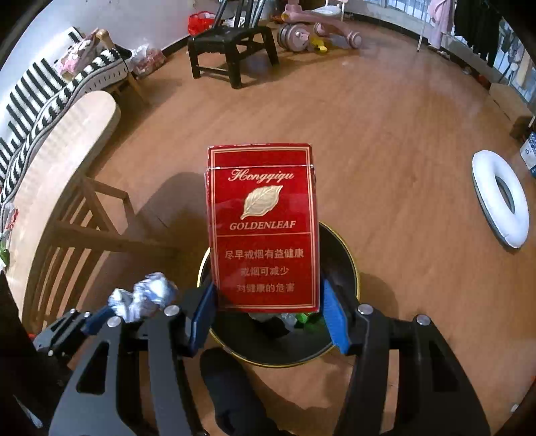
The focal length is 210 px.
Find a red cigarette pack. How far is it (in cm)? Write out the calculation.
Pixel: (262, 227)
Edges: (208, 231), (318, 227)
Span in pixels = sqrt((318 - 208)^2 + (231 - 227)^2) = 110 px
Actual span ≈ 5.7 cm
Distance = focal length * actual span / span in pixels = 210 * 5.7 / 110 = 10.9 cm
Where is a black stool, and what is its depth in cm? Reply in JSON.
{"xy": [231, 46], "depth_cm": 68.2}
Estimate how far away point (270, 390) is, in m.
0.413
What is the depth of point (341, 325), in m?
0.072
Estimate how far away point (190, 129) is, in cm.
78.9
